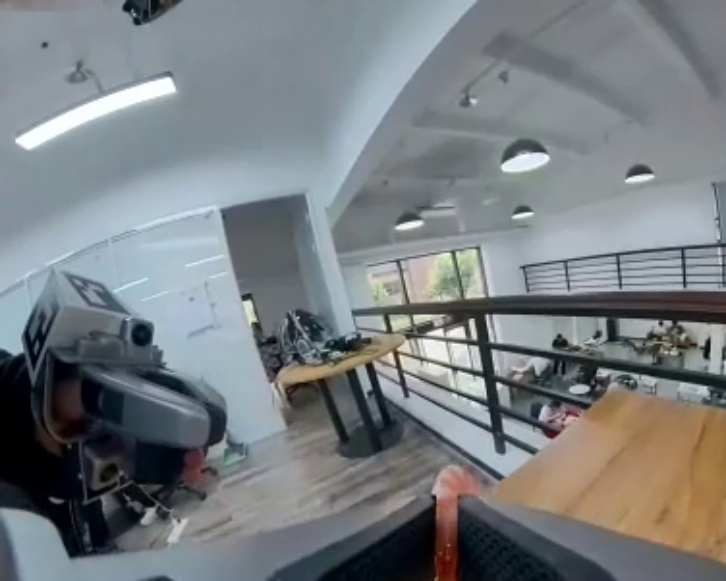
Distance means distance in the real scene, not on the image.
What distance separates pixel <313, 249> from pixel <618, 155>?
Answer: About 5.41 m.
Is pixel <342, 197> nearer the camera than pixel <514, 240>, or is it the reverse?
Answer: It's pixel <342, 197>.
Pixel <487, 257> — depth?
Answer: Roughly 7.08 m from the viewpoint.
